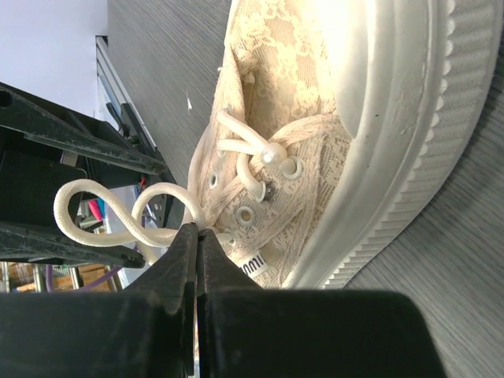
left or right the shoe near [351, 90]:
right
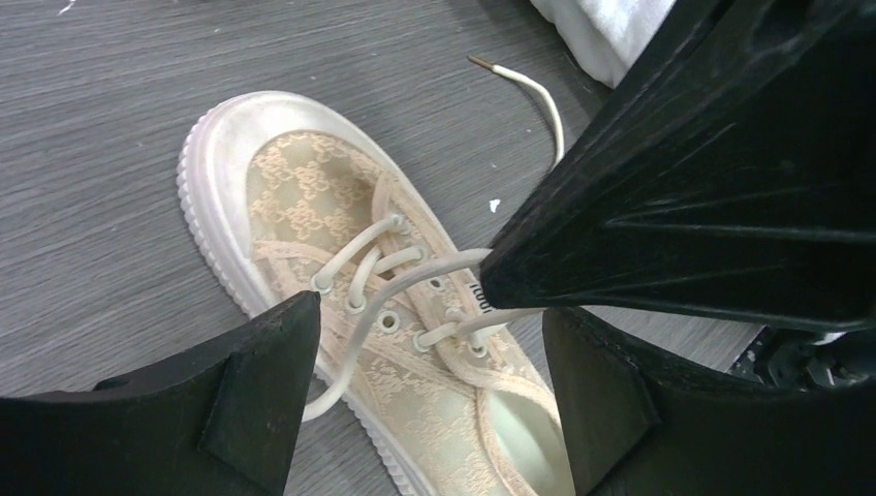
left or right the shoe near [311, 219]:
left
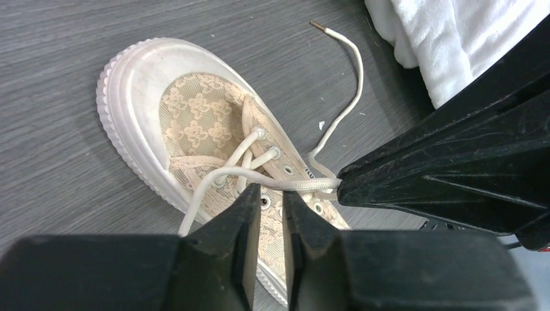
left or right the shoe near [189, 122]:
left
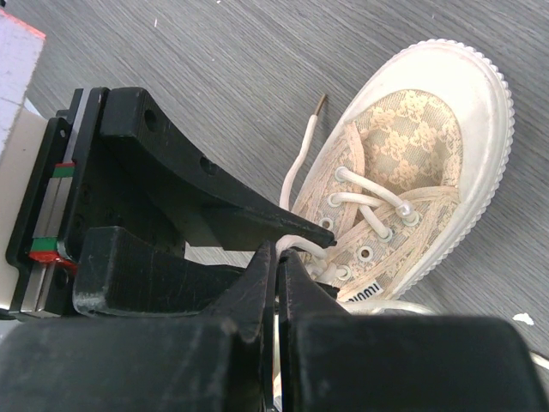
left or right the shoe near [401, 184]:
right
